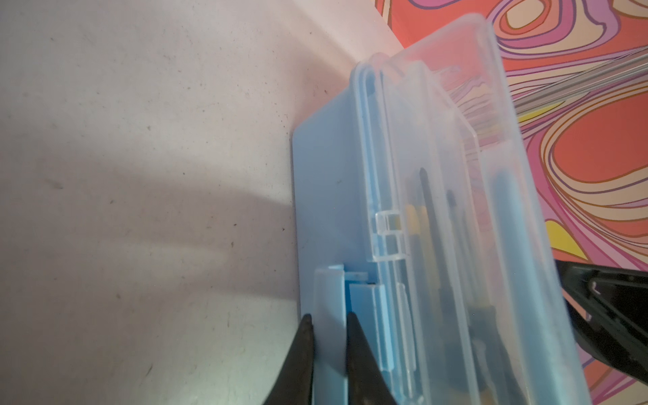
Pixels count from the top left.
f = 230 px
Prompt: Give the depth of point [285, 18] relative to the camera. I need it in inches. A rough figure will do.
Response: 8

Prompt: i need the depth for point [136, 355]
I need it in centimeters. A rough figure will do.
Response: 9

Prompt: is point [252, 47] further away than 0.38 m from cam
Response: no

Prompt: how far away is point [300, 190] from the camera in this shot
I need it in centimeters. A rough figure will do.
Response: 16

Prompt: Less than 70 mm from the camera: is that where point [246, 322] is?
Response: no

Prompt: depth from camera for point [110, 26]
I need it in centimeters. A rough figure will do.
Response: 11

